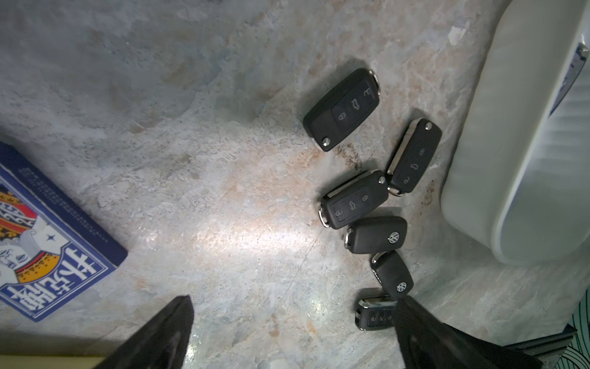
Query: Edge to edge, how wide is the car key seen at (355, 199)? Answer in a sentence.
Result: It's about 33 millimetres across.
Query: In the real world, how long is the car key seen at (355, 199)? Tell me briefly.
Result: About 67 millimetres, I think.
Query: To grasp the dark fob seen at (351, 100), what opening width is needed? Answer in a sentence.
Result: That'd be about 33 millimetres.
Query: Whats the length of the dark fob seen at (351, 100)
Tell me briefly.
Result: close to 65 millimetres
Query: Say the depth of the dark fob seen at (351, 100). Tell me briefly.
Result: Roughly 155 millimetres from the viewpoint.
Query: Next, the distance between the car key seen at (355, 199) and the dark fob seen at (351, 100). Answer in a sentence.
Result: The distance is about 76 millimetres.
